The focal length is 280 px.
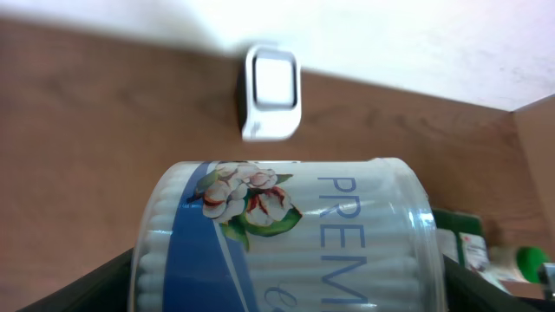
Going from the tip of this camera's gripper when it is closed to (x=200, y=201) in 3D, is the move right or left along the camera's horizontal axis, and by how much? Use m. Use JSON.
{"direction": "left", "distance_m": 0.020}

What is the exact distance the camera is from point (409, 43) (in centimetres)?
50.0

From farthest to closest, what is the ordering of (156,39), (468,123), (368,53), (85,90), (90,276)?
(468,123), (368,53), (156,39), (85,90), (90,276)

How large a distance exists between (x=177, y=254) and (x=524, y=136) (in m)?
1.017

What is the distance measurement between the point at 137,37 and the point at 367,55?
394mm

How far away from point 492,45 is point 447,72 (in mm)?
91

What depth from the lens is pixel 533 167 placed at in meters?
0.760

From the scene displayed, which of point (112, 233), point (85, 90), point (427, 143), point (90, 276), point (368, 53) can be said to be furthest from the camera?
point (427, 143)

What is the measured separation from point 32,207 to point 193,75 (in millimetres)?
276

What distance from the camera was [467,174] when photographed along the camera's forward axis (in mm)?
654

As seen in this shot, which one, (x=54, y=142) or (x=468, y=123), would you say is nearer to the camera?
(x=54, y=142)

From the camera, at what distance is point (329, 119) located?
0.541m

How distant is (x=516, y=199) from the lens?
69.9 cm

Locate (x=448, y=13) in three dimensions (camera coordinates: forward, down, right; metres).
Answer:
(0.435, -0.223, 0.264)

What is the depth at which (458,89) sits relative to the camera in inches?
26.59

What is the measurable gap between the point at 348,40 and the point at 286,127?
0.191 metres

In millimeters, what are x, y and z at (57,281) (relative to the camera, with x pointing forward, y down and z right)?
(316, 142, -252)

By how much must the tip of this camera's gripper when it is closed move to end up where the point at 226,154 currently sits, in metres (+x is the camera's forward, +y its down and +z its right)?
(0.344, -0.036, -0.082)

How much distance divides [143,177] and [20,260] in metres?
0.152

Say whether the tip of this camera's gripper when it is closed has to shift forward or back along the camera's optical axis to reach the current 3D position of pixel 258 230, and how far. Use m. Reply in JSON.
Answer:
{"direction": "back", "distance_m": 0.026}

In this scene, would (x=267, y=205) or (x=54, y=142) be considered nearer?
(x=267, y=205)

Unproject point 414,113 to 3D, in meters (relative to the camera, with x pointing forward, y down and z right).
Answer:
(0.647, -0.098, 0.311)

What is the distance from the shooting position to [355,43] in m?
0.490

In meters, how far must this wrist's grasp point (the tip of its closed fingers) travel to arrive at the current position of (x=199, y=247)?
0.035

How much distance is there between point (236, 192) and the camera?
0.253 ft

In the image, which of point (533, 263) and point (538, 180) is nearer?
point (533, 263)

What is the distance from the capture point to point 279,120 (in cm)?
42.4
